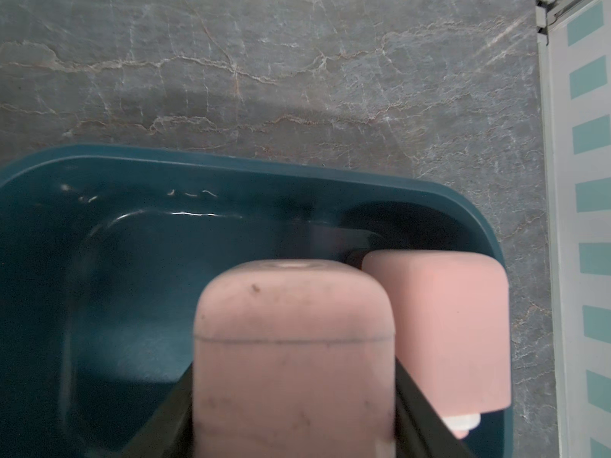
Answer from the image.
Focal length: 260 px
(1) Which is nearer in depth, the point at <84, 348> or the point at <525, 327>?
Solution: Of the point at <84, 348> and the point at <525, 327>, the lower depth value goes to the point at <84, 348>.
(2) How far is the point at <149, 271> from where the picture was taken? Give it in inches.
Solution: By my estimate, the point at <149, 271> is 6.1 inches from the camera.
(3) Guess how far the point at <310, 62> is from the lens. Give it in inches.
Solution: The depth of the point at <310, 62> is 7.6 inches.
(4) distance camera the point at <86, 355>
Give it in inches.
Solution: The point at <86, 355> appears at a camera distance of 5.6 inches.
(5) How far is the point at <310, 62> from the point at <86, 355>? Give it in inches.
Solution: Between the point at <310, 62> and the point at <86, 355>, the distance is 9.2 inches.
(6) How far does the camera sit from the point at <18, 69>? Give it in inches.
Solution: Relative to the camera, the point at <18, 69> sits at a depth of 5.6 inches.
